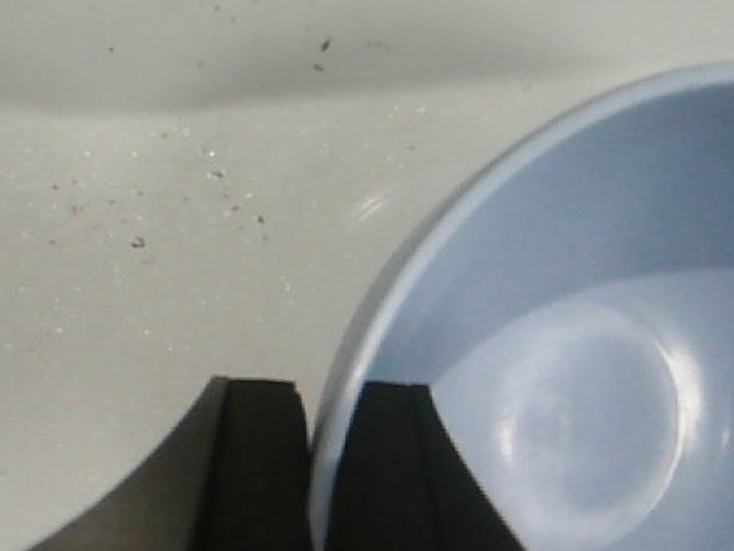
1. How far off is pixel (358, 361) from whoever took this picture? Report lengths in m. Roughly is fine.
approximately 0.12 m
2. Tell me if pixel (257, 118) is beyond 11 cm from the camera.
yes
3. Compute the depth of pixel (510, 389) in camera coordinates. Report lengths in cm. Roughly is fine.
approximately 17 cm
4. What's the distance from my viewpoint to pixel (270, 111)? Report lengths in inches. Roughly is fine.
approximately 7 in
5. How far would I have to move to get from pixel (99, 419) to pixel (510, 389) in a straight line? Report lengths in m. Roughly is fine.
approximately 0.09 m
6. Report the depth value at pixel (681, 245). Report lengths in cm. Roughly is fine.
approximately 16 cm
